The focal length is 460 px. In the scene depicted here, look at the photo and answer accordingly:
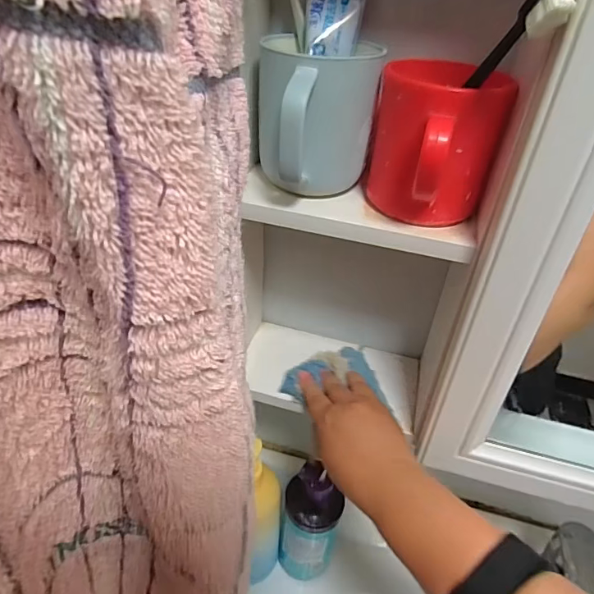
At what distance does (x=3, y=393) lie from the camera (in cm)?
12.9

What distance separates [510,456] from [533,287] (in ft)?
0.58

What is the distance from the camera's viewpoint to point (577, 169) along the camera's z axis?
0.805 ft

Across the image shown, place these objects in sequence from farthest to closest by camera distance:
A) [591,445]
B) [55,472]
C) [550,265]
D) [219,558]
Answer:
[591,445]
[550,265]
[219,558]
[55,472]

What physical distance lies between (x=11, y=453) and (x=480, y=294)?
0.27 m

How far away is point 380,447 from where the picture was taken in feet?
1.21

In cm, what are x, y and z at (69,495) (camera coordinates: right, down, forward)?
(-8.5, 7.4, 17.5)

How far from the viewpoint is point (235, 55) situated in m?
0.17

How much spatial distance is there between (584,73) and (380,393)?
32.7 cm

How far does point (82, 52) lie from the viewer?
73mm

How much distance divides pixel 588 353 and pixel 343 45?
6.170 ft

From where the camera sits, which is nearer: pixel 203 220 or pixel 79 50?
pixel 79 50

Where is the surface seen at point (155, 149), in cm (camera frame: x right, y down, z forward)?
(-2.7, -2.8, 8.7)

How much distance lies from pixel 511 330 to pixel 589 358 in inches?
71.01

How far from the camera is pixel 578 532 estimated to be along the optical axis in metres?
0.52

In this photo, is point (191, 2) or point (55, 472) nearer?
point (191, 2)

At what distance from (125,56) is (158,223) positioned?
0.03 meters

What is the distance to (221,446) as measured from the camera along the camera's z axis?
0.494 ft

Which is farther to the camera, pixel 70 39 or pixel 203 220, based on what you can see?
pixel 203 220

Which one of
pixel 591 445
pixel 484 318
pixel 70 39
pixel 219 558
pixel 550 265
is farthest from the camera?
pixel 591 445

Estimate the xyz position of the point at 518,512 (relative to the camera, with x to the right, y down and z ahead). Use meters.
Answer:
(0.304, 0.294, 0.646)

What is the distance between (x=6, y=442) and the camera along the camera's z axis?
137 millimetres

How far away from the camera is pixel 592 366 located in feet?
5.94
